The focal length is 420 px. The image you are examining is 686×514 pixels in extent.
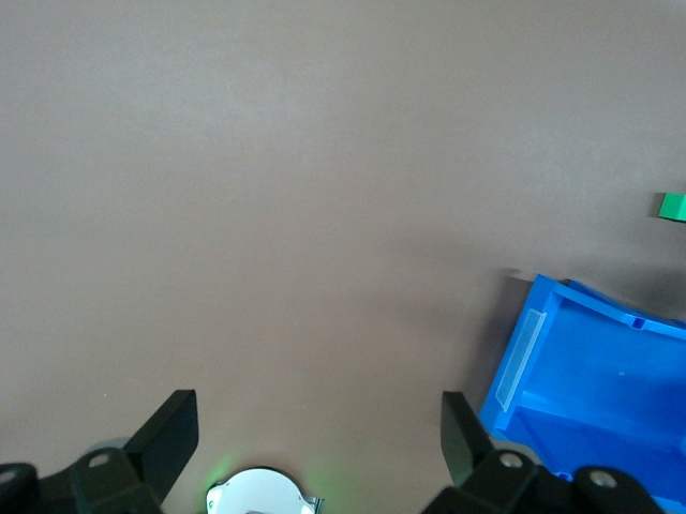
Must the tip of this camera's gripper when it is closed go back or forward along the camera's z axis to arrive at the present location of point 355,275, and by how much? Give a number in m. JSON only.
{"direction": "forward", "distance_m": 0.468}

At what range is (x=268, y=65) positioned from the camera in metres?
0.57

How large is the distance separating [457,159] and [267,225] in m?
0.29

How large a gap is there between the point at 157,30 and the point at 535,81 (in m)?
0.52

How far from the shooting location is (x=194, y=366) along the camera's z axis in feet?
2.21

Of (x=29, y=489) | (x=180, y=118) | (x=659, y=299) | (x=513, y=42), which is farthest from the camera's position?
(x=659, y=299)

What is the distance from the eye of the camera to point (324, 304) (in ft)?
2.11

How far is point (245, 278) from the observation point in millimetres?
638

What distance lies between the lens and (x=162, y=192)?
2.009ft

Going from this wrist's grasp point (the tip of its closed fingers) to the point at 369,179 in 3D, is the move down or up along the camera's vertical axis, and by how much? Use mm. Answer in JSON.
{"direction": "up", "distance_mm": 181}

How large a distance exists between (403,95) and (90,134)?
1.484 ft

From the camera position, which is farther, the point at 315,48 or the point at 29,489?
the point at 315,48

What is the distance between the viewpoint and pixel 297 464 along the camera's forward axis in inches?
27.94

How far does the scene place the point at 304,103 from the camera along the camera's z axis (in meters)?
0.58

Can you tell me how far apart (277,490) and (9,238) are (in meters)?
0.59

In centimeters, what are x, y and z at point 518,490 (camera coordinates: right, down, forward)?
(3.9, 5.2, 9.4)

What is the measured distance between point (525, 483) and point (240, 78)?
59.8 cm

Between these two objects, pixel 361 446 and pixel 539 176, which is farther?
pixel 361 446

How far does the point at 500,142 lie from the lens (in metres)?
0.58

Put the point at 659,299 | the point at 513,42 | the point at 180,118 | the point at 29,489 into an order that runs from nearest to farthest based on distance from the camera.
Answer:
the point at 29,489
the point at 513,42
the point at 180,118
the point at 659,299

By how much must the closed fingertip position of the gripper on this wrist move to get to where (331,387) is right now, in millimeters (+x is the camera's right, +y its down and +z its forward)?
(-13, 142, 510)

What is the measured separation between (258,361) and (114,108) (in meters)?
0.43

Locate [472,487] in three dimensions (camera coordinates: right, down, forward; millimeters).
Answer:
(28, 51, 93)

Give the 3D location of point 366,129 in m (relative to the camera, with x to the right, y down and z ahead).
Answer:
(0.028, -0.187, 0.584)

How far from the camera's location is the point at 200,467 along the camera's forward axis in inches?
28.22

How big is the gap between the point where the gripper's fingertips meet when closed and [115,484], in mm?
82
